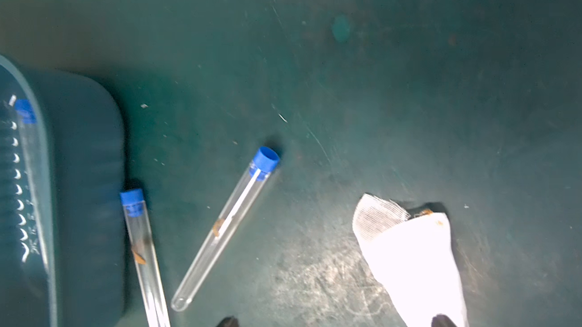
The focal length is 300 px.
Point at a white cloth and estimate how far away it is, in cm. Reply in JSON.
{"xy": [405, 246], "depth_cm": 18.6}
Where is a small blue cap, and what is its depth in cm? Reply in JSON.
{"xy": [264, 161], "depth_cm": 20.8}
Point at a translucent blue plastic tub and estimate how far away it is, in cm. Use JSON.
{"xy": [14, 134], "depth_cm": 29.0}
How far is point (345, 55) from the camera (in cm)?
19.3
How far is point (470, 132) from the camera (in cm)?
17.6
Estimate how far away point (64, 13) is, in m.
0.264
